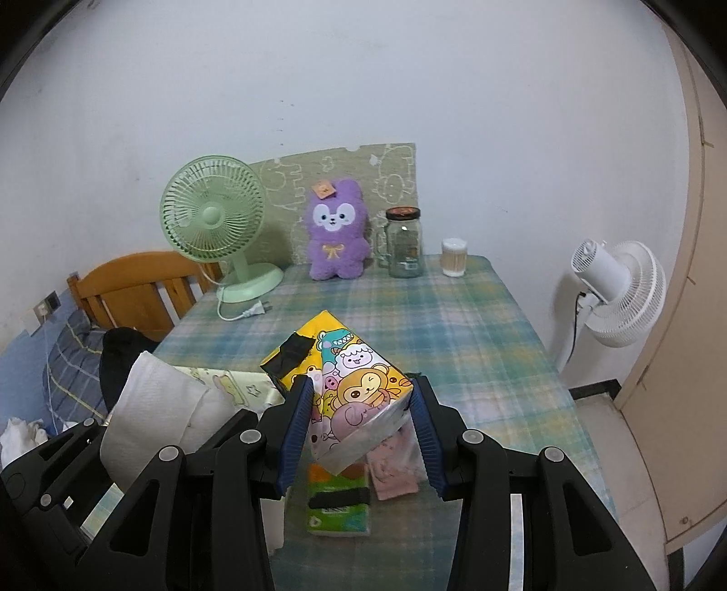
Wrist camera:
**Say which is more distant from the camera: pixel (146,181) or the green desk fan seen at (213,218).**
Pixel (146,181)

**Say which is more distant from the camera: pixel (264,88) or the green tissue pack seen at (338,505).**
Pixel (264,88)

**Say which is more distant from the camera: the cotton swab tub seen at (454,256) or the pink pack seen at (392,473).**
The cotton swab tub

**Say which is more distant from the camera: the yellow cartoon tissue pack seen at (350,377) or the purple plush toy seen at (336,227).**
The purple plush toy

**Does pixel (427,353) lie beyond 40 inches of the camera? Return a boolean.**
False

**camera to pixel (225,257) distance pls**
About 0.513 meters

